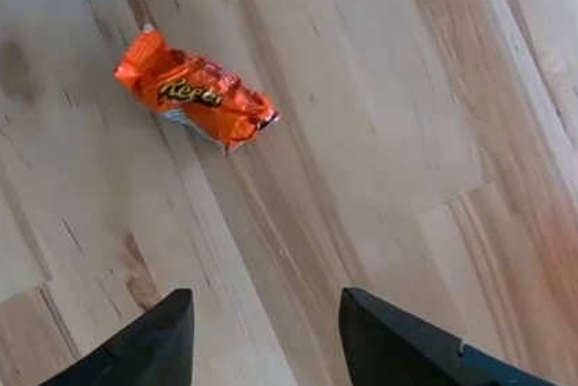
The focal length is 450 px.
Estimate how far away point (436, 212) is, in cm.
22.3
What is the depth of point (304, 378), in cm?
22.0
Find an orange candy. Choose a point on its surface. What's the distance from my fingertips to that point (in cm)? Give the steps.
Where the fingertips would meet: at (275, 306), depth ≈ 10.9 cm
Orange candy: at (182, 84), depth ≈ 20.1 cm
Forward = object depth - fingertip depth = 20.1 - 10.9 = 9.2 cm
Right of the fingertips ≈ -3.3 cm
Down from the fingertips ≈ -8.4 cm
Straight-line distance = √(forward² + right² + down²) = √(9.2² + (-3.3)² + (-8.4)²) = 12.9 cm
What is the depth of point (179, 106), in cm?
20.5
